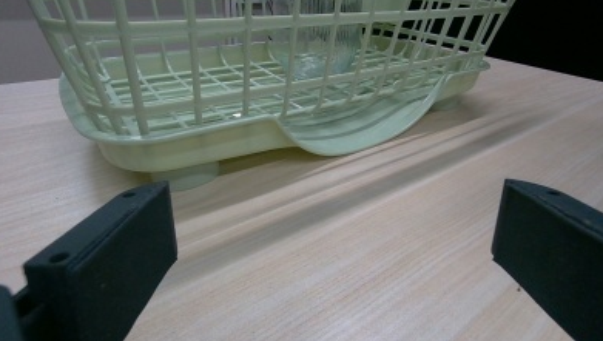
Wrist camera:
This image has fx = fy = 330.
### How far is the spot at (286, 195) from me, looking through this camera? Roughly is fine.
Maybe 9 inches.

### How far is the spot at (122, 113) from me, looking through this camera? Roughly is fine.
Maybe 7 inches.

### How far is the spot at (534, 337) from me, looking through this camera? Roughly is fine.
Maybe 6 inches.

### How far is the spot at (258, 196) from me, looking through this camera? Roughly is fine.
Maybe 9 inches.

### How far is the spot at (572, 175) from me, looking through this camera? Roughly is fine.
Maybe 10 inches.

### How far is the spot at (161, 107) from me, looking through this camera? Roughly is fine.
Maybe 7 inches.

